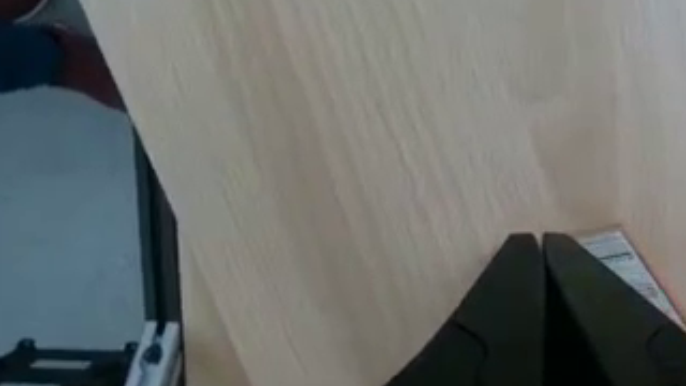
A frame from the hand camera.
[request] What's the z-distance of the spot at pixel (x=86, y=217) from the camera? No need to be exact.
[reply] 132 centimetres
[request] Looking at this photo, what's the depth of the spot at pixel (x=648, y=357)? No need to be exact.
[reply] 6 centimetres
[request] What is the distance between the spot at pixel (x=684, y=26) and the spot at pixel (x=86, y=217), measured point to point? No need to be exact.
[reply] 126 centimetres
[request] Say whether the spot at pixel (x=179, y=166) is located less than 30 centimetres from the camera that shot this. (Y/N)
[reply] Y
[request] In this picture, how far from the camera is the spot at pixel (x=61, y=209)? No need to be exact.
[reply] 133 centimetres
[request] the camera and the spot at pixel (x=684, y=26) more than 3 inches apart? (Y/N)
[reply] Y
